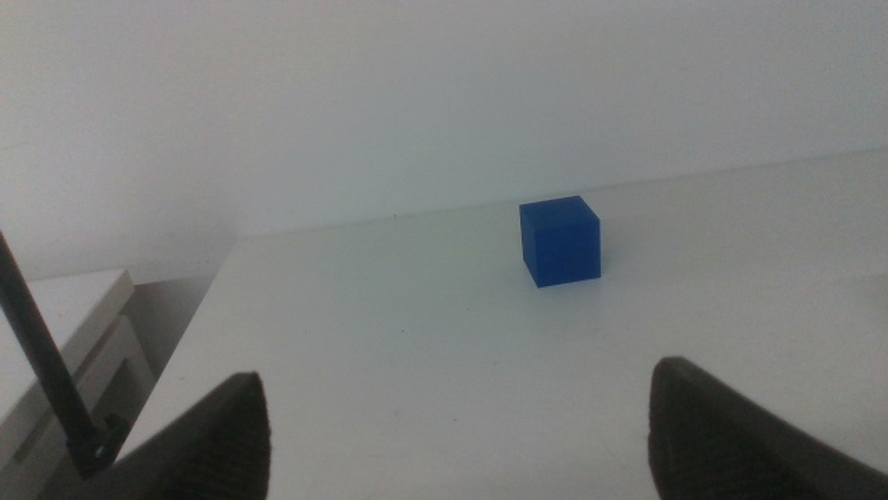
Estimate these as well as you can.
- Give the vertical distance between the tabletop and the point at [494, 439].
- Around 0.000 metres
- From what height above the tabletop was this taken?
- Around 0.259 metres
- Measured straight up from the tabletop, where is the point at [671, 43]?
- Around 0.135 metres
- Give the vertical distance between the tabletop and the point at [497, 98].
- Around 0.108 metres
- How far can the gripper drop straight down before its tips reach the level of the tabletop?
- Around 0.179 metres
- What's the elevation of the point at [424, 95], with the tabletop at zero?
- Around 0.123 metres
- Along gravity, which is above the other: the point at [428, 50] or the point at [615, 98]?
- The point at [428, 50]
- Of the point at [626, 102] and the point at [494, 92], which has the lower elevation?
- The point at [626, 102]
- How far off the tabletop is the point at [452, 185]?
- Around 0.027 metres
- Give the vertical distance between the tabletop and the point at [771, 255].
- Around 0.000 metres
